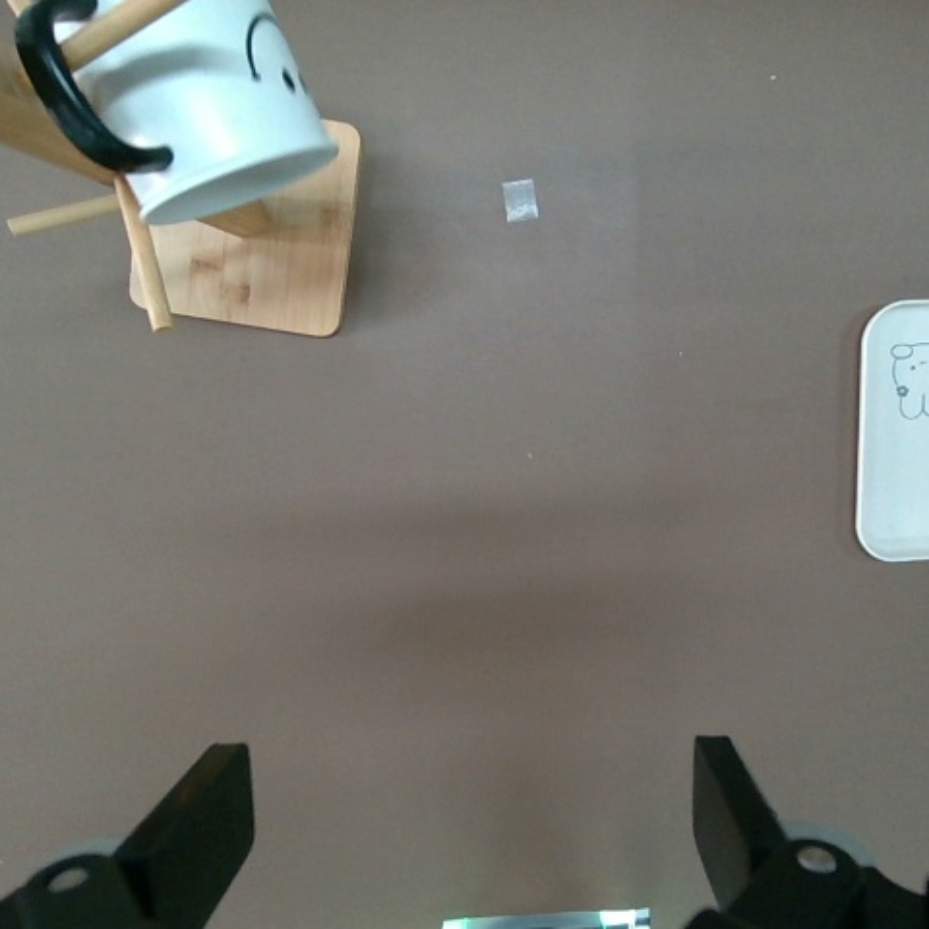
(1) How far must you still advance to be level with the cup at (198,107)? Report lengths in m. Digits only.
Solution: 0.147
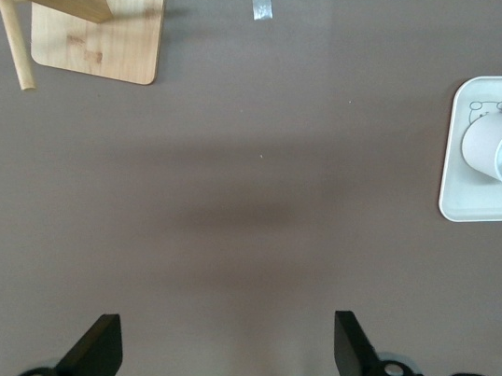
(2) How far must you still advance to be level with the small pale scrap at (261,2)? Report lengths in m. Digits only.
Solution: 0.326
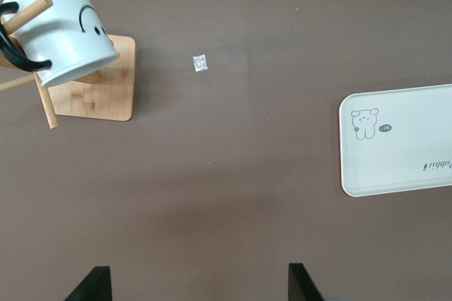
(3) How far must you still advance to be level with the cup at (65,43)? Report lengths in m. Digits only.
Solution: 0.154
